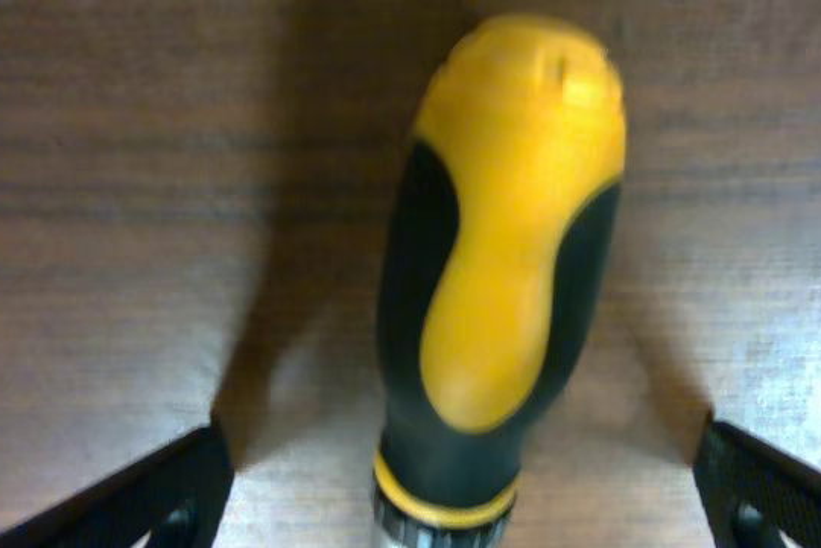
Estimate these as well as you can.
In the wrist cam view, is the yellow-black screwdriver at [507, 198] up or down from where the gripper points, and by how much? Use a full sentence.

Aligning the fingers with the yellow-black screwdriver at [507, 198], as seen in the wrist camera, takes a vertical move of 2.2 in up.

How much do the fingers need to go left or right to get in line with the yellow-black screwdriver at [507, 198]? Use a full sentence.

The lateral move that lines the hand up with the yellow-black screwdriver at [507, 198] is 0.2 in to the right.

How far off is the yellow-black screwdriver at [507, 198] from whoever took this picture? Use a full sentence.

The camera depth at the yellow-black screwdriver at [507, 198] is 2.0 in.

